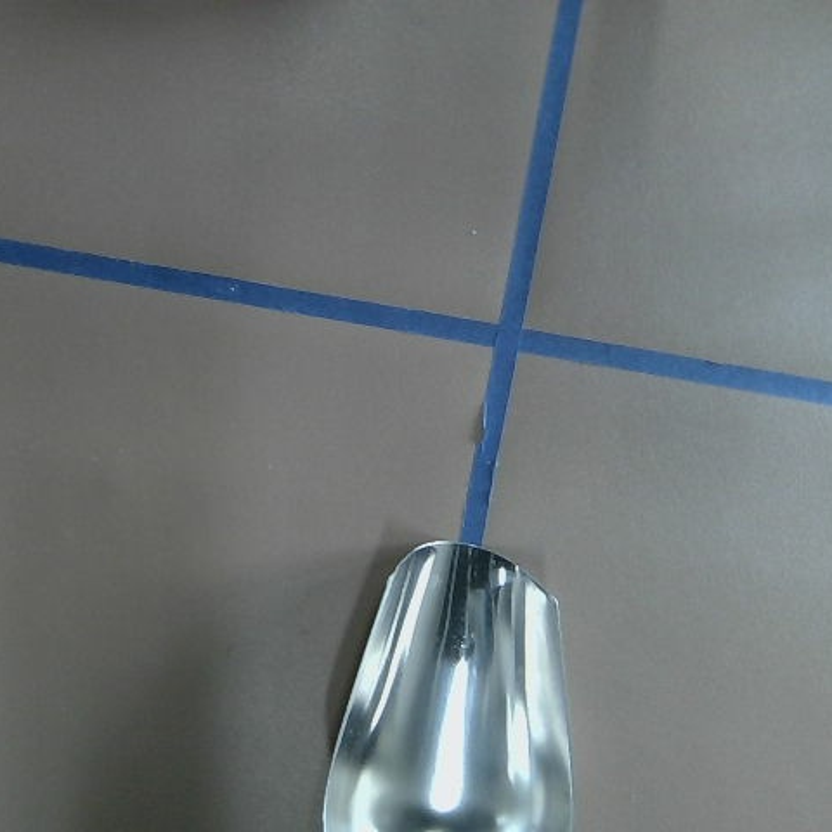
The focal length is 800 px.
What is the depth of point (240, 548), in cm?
33.9
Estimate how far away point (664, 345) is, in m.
0.338
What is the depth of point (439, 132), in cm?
33.4
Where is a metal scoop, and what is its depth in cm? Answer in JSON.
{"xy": [453, 744], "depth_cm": 31.7}
